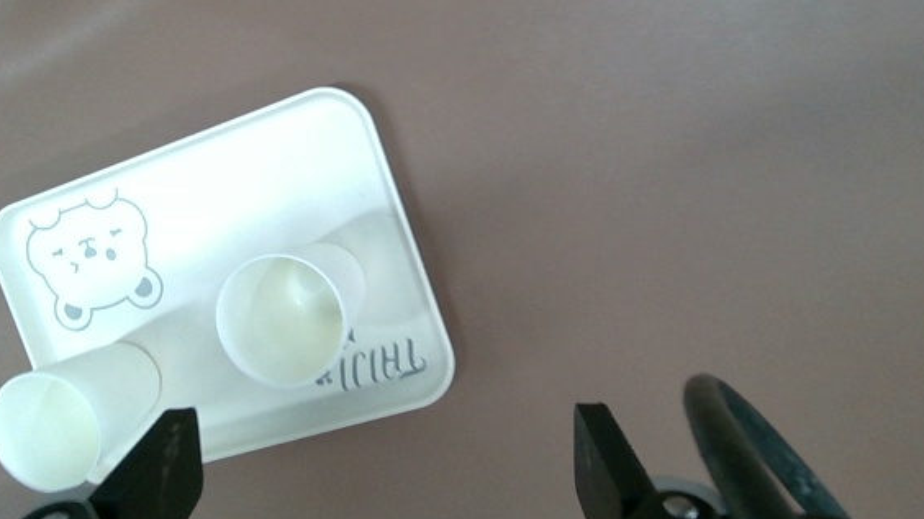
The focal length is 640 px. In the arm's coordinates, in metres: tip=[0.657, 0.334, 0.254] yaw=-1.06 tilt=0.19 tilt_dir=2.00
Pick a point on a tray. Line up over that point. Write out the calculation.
Tray: pixel (287, 174)
Going straight down, the gripper lands at: (483, 237)
Gap right in the image ≈ -0.131 m
Gap up in the image ≈ 0.042 m
Image right, in the arm's axes = (cos(yaw), sin(yaw)) = (cos(-1.06), sin(-1.06)) = (0.489, -0.872)
Image up, in the arm's axes = (-sin(yaw), cos(yaw)) = (0.872, 0.489)
Move = gap right * image right + gap up * image up = -0.131 * (0.489, -0.872) + 0.042 * (0.872, 0.489) = (-0.027, 0.135) m
Target = tip + move = (0.657, 0.334) + (-0.027, 0.135) = (0.630, 0.469) m
Distance to move = sqrt((-0.027)^2 + 0.135^2) = 0.138 m
Lined up before moving (within 0.02 m)? 0.138 >= 0.02, so no
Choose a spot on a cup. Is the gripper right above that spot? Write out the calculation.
Cup: pixel (61, 415)
Going straight down, the gripper lands at: (483, 237)
Gap right in the image ≈ -0.253 m
Gap up in the image ≈ -0.101 m
Image right, in the arm's axes = (cos(yaw), sin(yaw)) = (cos(-1.06), sin(-1.06)) = (0.489, -0.872)
Image up, in the arm's axes = (-sin(yaw), cos(yaw)) = (0.872, 0.489)
Move = gap right * image right + gap up * image up = -0.253 * (0.489, -0.872) + (-0.101) * (0.872, 0.489) = (-0.212, 0.171) m
Target = tip + move = (0.657, 0.334) + (-0.212, 0.171) = (0.445, 0.505) m
Distance to move = sqrt((-0.212)^2 + 0.171^2) = 0.272 m
Lined up (within 0.02 m)? 0.272 >= 0.02, so no
